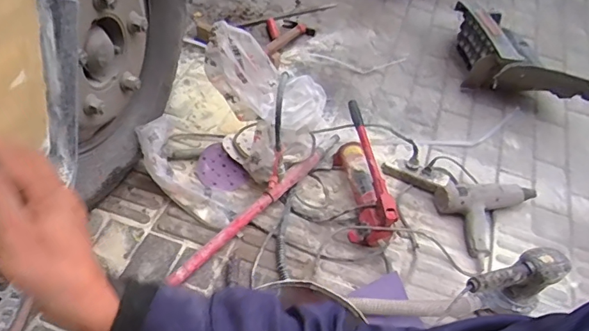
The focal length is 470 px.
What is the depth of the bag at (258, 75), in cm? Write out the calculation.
Edges: (208, 43), (321, 125)
Actual span ≈ 32.8 cm
Span in the image = √((321 − 208)² + (125 − 43)²) = 140 px
Distance from the camera = focal length × actual span ÷ span in the image = 470 × 32.8 ÷ 140 = 110.1 cm
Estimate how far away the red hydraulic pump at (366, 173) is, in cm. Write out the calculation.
Edges: (349, 101), (378, 246)
Actual span ≈ 37.5 cm
Span in the image = √((378 − 349)² + (246 − 101)²) = 148 px
Distance from the camera = focal length × actual span ÷ span in the image = 470 × 37.5 ÷ 148 = 119.1 cm
